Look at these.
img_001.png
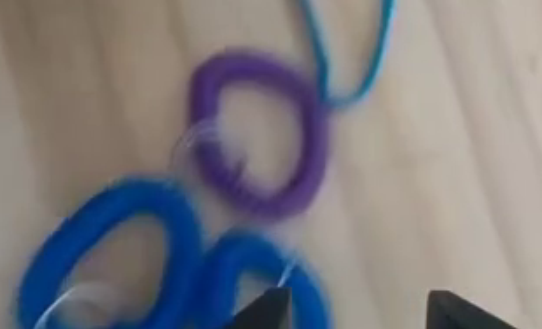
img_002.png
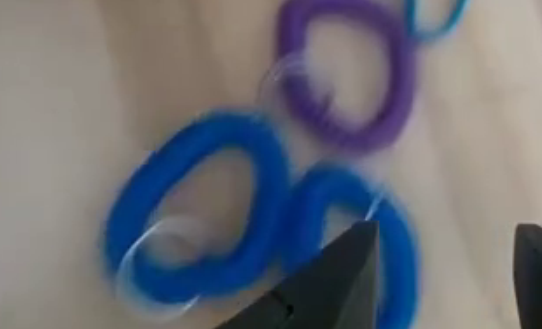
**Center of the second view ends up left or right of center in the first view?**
Left.

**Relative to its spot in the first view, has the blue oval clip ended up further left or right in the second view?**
Right.

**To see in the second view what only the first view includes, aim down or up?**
Up.

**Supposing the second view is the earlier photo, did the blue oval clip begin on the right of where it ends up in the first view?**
Yes.

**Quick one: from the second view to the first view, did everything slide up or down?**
Down.

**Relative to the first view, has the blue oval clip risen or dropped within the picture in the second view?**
Risen.

